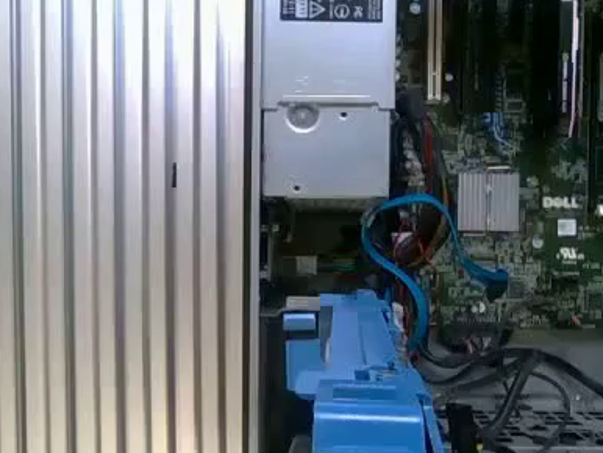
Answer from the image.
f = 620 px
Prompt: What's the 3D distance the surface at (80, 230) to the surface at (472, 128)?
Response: 11.8 inches

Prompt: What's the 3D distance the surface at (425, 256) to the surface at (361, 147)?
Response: 4.5 inches

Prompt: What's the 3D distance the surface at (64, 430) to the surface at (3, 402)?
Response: 2.0 inches

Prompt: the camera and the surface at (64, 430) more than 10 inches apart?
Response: yes

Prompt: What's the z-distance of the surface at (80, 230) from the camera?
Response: 18.5 inches

